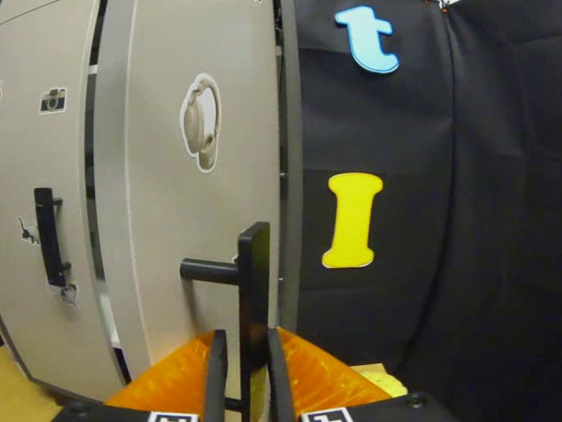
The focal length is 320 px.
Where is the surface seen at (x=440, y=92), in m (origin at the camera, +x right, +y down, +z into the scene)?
(0.256, -0.200, 0.403)

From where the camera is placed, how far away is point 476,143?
37.9cm

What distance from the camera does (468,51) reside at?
369mm

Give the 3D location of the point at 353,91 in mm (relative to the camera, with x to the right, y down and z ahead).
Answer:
(107, -188, 396)

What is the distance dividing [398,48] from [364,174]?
235mm

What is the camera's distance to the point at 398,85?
399 mm

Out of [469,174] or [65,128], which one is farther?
[469,174]

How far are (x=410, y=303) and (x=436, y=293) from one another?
0.047m

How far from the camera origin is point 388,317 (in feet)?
1.514

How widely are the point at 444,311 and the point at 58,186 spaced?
0.527 metres

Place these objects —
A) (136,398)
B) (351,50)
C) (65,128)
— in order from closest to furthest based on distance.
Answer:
(136,398) → (65,128) → (351,50)

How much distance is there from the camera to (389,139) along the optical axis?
1.347 ft

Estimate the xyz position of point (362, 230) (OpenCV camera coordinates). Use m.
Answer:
(0.117, 0.033, 0.431)

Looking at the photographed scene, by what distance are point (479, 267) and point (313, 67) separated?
1.316 ft

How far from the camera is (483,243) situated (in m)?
0.373

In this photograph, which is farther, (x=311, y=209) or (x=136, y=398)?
(x=311, y=209)

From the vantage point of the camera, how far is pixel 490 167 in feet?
1.185

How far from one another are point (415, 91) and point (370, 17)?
15.0cm

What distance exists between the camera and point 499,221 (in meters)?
0.350

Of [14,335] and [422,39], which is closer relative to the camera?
[14,335]

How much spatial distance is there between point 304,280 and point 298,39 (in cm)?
39.9

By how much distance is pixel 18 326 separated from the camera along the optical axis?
0.606 ft

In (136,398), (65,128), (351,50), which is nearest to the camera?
(136,398)
